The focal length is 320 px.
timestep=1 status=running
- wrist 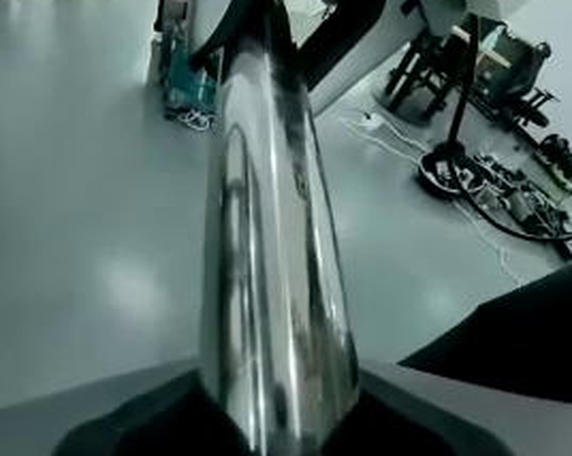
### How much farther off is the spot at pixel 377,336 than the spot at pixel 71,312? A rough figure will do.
29 centimetres

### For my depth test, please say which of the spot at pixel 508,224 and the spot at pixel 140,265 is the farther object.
The spot at pixel 508,224

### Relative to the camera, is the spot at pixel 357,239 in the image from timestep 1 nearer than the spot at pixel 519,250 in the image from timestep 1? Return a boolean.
True

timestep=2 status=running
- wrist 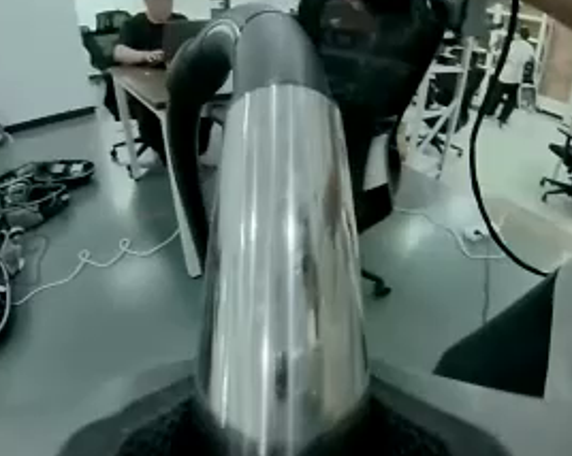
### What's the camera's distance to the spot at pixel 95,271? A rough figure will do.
135 centimetres

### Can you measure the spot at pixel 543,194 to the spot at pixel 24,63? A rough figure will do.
537 centimetres

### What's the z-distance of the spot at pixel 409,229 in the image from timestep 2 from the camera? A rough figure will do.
169 centimetres

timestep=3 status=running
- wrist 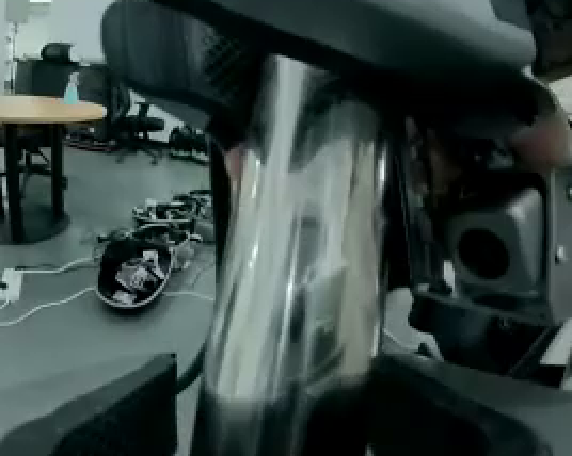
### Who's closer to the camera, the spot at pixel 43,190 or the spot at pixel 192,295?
The spot at pixel 192,295

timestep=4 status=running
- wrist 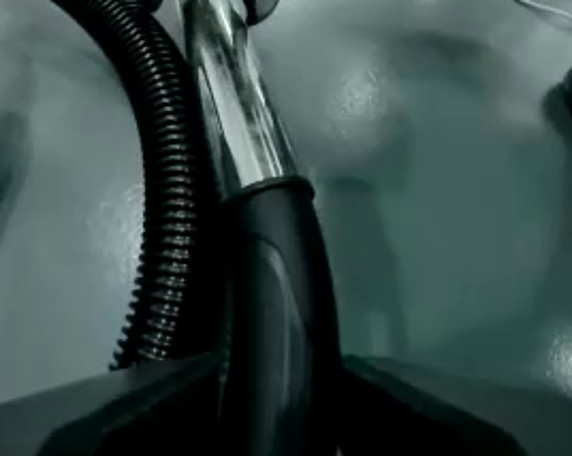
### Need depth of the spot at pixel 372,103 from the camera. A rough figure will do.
21 centimetres

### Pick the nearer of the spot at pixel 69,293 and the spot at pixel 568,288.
The spot at pixel 69,293

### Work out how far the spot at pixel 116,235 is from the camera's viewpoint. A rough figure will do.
15 centimetres

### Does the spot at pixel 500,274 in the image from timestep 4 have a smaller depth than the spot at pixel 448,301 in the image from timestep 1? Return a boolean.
True

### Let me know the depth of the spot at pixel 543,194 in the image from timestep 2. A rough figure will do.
254 centimetres

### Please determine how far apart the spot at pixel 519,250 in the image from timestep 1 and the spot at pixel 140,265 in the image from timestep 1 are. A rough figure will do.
200 centimetres

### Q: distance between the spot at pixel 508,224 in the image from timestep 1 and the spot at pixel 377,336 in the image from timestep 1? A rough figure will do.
149 centimetres

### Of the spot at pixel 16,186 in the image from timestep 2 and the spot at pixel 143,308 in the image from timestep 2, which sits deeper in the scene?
The spot at pixel 16,186 in the image from timestep 2

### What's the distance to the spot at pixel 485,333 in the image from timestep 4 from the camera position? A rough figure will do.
17 centimetres

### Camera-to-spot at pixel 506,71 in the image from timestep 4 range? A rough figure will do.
27 centimetres

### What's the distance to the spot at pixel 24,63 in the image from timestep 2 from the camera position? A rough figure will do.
258 centimetres

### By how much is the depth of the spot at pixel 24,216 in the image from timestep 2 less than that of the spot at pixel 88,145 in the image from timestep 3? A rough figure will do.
181 centimetres

